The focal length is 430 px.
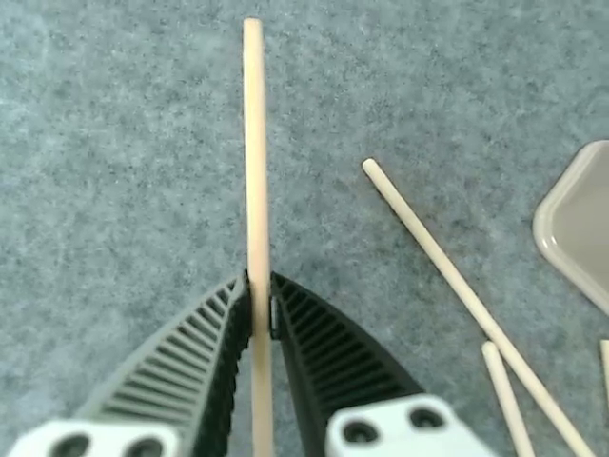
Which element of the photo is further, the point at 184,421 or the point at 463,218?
the point at 463,218

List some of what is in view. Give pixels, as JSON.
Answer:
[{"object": "pale round wooden chopstick", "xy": [252, 144]}]

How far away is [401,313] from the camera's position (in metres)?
0.17

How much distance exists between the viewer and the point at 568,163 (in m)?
0.20

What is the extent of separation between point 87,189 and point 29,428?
83 mm

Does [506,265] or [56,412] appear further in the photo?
[506,265]

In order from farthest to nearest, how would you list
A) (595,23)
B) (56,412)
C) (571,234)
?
(595,23) > (571,234) > (56,412)

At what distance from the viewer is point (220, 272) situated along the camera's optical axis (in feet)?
0.53

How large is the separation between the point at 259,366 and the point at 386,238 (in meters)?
0.08

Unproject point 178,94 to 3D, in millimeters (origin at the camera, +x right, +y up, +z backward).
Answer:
(-51, 55, -176)

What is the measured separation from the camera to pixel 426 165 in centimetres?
18.9

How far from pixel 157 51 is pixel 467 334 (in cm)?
17.2

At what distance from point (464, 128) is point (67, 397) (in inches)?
7.54

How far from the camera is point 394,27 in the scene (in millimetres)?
203

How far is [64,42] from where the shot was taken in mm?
172

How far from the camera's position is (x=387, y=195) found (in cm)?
18.0

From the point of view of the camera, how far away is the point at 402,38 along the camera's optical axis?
0.20 meters

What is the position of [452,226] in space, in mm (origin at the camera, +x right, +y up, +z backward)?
(64, 2, -185)
